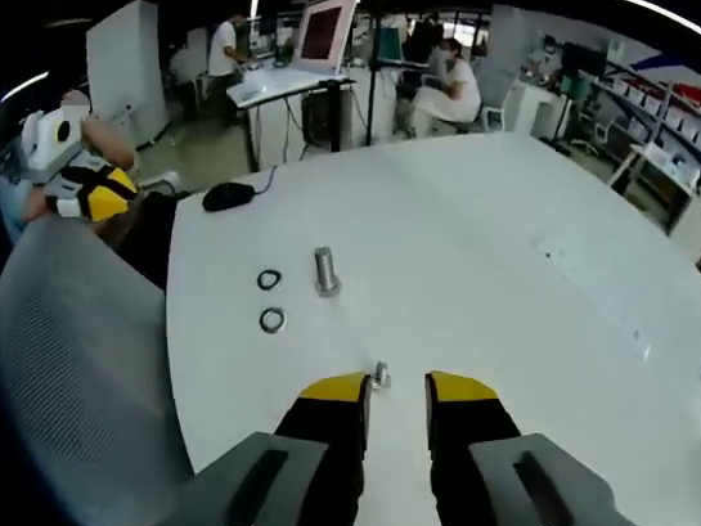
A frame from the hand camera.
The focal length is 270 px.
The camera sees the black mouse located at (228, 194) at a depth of 48.0 centimeters.
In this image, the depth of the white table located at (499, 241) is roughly 40.0 centimeters.
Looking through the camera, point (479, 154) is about 63.8 centimeters away.
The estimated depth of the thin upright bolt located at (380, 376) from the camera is 24.5 centimeters.
